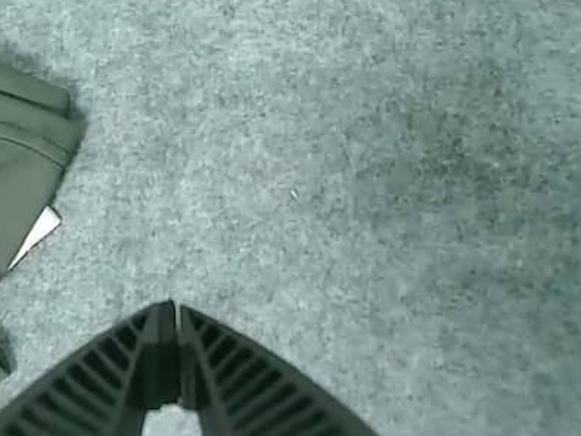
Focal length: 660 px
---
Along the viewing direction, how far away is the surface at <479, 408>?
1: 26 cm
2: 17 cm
1
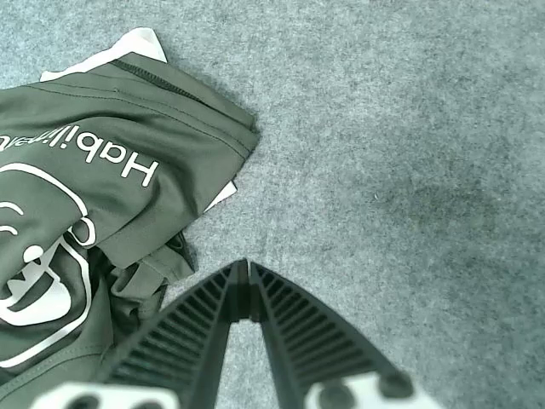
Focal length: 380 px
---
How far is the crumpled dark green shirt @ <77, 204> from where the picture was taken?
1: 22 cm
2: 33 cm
1
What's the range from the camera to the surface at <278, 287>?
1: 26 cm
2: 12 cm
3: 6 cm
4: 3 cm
2
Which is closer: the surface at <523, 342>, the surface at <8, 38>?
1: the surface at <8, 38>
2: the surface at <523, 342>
2
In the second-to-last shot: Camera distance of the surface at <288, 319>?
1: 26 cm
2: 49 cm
1
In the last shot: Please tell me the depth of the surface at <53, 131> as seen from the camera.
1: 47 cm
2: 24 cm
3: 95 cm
2
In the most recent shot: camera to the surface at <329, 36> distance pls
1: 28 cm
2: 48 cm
1
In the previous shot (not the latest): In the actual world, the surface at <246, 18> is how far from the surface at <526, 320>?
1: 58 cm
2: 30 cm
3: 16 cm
3
